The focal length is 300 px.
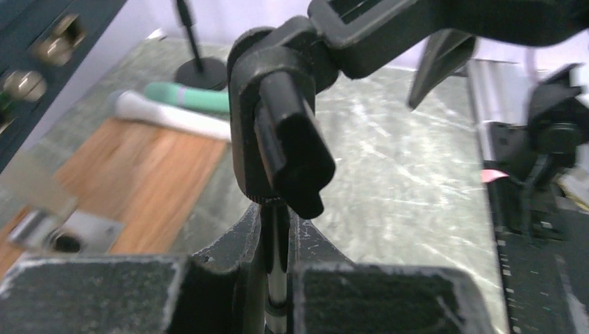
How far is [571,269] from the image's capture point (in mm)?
348

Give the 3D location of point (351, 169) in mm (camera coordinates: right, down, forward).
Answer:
(86, 1, 448)

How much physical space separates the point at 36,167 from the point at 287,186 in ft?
1.13

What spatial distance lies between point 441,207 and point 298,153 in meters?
0.40

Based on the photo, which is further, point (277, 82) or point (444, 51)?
point (444, 51)

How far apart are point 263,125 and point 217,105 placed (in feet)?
1.53

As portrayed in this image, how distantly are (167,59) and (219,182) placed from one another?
35.9 cm

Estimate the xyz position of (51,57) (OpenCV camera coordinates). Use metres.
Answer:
(-0.109, -0.050, 0.134)

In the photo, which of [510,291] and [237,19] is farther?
[237,19]

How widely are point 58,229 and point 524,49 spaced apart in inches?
31.78

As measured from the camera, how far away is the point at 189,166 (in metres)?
0.44

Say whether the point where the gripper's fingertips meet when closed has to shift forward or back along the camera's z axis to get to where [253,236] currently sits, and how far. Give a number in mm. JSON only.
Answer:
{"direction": "back", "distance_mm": 56}

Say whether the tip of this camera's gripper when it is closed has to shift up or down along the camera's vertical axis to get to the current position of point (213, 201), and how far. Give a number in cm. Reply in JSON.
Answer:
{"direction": "down", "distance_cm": 2.8}

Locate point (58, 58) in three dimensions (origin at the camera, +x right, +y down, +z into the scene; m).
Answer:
(-0.109, -0.051, 0.137)

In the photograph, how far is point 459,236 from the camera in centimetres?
38.1

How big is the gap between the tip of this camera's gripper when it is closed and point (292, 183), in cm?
8.0

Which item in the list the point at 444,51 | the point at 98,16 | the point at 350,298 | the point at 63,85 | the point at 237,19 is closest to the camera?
the point at 350,298

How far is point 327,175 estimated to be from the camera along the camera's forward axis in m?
0.07

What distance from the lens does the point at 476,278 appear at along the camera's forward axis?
0.35 m

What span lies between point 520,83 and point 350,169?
39.6 centimetres

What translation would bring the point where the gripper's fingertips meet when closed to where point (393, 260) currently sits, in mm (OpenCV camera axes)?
(127, 94, 214)

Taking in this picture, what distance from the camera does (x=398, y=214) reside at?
0.40m

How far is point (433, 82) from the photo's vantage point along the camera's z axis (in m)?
0.23

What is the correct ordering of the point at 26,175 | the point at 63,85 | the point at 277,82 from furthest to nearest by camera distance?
1. the point at 26,175
2. the point at 63,85
3. the point at 277,82

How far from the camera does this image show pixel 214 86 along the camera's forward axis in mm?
553

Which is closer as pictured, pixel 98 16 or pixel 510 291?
pixel 98 16

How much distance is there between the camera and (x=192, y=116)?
484 millimetres
